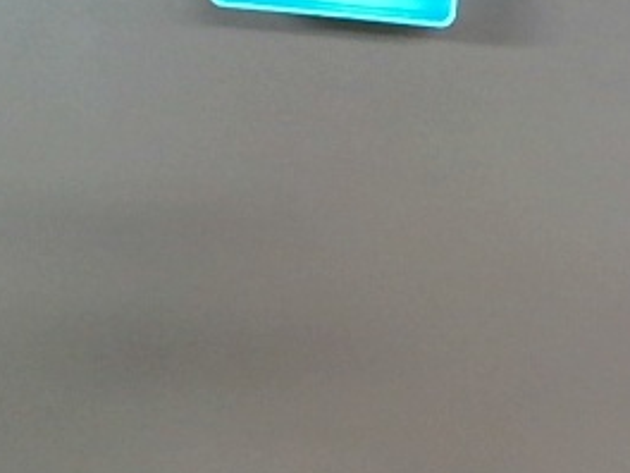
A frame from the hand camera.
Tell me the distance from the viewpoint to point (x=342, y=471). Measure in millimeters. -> Approximately 666mm.
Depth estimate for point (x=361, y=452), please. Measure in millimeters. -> I'd estimate 661mm.
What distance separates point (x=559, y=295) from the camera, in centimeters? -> About 61.1cm.
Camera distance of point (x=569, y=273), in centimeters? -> It's roughly 60.6cm from the lens.
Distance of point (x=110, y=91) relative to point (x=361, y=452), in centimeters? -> 30.0cm
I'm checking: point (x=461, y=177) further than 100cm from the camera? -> no
